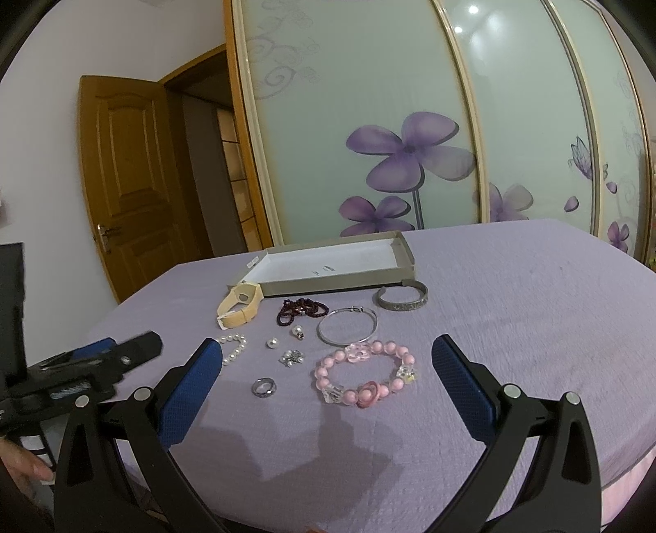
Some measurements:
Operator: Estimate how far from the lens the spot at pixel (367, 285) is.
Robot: It's 348mm away.
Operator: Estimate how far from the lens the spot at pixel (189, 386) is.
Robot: It's 73mm away.
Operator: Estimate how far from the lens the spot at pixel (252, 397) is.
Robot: It's 198mm away.
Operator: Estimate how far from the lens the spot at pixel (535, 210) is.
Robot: It's 801mm away.
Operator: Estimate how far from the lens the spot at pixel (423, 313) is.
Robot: It's 269mm away.
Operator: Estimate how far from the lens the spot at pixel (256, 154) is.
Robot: It's 855mm away.
